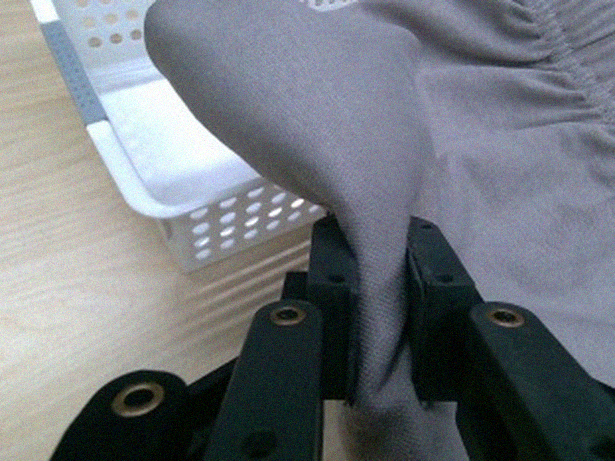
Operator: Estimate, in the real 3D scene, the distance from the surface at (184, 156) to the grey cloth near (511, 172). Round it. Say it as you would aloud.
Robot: Nine inches.
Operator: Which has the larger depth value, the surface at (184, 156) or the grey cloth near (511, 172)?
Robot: The surface at (184, 156).
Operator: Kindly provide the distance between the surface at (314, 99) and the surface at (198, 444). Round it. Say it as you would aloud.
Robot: Three inches.
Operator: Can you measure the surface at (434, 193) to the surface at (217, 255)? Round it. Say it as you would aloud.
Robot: Six inches.
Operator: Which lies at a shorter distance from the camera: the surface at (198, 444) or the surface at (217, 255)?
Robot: The surface at (198, 444).
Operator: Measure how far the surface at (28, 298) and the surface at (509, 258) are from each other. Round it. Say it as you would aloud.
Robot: Ten inches.
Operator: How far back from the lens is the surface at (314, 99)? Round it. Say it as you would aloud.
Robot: Four inches.
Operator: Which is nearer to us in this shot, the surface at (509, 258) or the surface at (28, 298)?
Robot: The surface at (509, 258).
